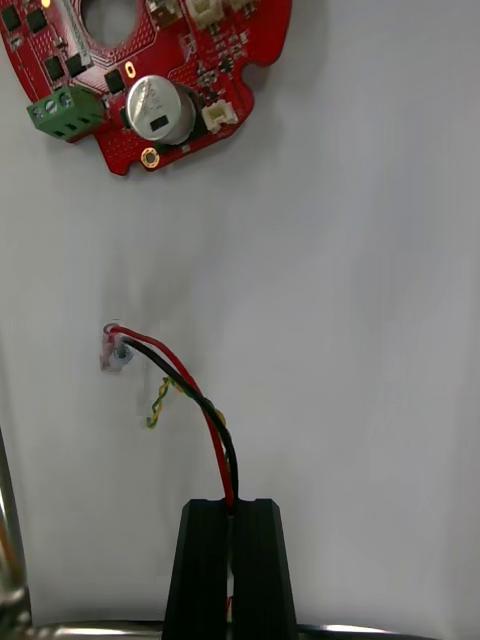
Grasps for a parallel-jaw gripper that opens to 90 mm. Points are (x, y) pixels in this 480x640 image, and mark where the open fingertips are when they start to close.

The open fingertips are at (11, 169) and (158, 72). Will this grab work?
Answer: No

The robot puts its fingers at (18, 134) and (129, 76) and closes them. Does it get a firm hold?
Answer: Yes

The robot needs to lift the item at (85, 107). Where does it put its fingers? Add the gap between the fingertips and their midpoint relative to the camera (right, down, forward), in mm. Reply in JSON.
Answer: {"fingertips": [[50, 64], [97, 167]], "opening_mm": 32, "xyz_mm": [-49, -63, 122]}

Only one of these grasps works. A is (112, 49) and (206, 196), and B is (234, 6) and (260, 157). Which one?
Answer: A

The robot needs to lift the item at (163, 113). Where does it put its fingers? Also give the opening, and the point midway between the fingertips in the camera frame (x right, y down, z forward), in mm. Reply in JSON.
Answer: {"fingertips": [[166, 37], [205, 175]], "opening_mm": 38, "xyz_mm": [-13, -61, 113]}

